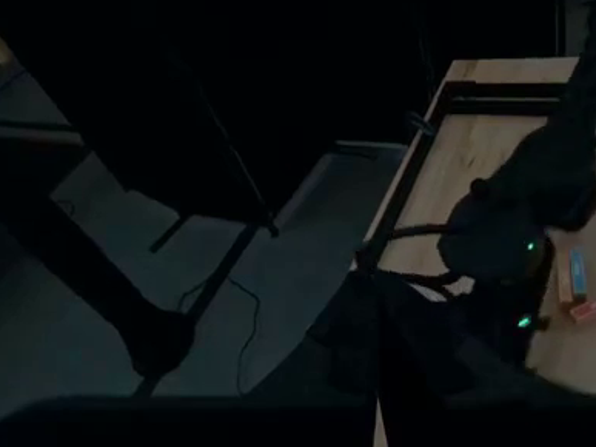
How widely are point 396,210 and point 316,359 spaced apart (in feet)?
2.559

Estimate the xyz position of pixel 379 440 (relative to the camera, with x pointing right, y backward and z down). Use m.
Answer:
(0.094, -0.566, 0.246)

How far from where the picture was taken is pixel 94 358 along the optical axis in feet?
6.737

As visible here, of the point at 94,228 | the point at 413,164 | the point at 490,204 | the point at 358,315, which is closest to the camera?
the point at 358,315

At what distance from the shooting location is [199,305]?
6.716 ft

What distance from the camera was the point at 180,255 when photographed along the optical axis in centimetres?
229.9

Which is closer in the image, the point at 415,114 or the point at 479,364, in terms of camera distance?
the point at 479,364

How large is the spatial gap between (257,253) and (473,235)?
1.808 meters

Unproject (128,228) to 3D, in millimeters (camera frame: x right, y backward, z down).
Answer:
(-848, -2576, 26)

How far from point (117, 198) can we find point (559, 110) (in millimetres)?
2670

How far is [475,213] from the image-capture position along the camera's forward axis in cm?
35.8

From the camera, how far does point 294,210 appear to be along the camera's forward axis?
2.241 meters

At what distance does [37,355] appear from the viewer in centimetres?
218.4

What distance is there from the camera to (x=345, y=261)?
6.384 ft

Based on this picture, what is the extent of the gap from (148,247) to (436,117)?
178.6 cm

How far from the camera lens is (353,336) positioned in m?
0.074

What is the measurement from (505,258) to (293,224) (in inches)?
72.37

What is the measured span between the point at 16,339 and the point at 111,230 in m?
0.650

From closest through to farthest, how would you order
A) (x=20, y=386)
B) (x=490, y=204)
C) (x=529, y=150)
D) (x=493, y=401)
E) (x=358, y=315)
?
(x=493, y=401) → (x=358, y=315) → (x=490, y=204) → (x=529, y=150) → (x=20, y=386)

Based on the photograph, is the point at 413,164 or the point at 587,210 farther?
the point at 413,164

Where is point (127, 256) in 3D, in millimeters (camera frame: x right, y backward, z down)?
(-804, -2424, 155)

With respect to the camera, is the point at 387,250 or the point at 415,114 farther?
the point at 415,114

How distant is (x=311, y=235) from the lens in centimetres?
209.8
